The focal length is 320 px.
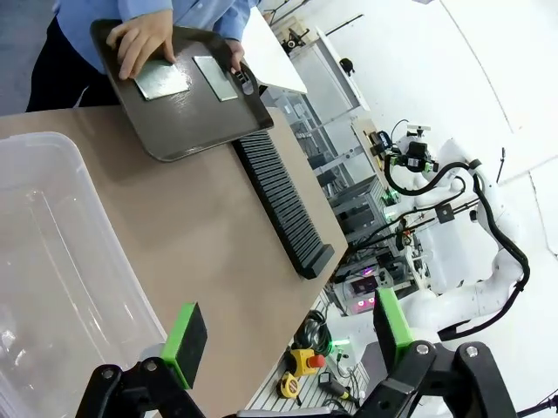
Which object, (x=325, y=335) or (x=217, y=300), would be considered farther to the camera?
(x=325, y=335)

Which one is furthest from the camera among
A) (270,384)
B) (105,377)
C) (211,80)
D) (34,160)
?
(270,384)

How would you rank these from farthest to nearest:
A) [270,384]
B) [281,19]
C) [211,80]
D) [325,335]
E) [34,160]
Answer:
[281,19]
[325,335]
[270,384]
[211,80]
[34,160]

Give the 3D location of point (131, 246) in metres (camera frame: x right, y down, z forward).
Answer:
(-0.226, 0.049, 0.446)

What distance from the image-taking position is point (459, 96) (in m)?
3.41

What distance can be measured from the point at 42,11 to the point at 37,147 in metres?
1.89

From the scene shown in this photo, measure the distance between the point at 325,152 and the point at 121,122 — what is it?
3611 mm

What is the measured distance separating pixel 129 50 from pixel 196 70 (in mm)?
217

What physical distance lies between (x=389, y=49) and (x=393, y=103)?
738 millimetres

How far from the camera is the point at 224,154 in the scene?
2.456 feet

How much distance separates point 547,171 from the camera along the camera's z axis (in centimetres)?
313.6

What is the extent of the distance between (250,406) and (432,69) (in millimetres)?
4157

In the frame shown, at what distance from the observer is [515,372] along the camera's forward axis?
2.51m

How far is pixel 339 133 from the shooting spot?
3939mm

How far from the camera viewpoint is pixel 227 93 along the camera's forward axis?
26.96 inches

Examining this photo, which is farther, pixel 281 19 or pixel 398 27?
pixel 281 19

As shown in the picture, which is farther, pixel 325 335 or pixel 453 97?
pixel 453 97

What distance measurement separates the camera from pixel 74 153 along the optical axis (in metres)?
0.31

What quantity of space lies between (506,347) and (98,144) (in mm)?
4179

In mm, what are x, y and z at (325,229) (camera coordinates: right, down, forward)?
(158, 54, 1067)

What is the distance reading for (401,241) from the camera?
8.228 feet

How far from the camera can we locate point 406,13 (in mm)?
3319

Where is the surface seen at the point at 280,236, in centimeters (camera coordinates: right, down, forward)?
(0.3, 5.8, 80.6)
